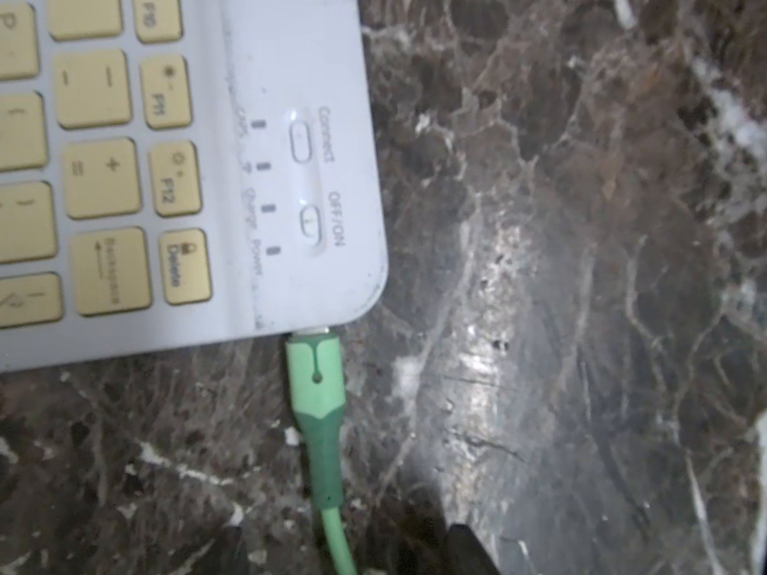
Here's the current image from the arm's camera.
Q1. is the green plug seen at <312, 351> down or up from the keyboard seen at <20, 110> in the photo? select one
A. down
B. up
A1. A. down

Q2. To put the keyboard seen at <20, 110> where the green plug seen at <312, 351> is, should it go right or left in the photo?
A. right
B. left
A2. A. right

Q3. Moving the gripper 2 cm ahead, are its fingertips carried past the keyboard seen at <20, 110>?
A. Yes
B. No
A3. B. No

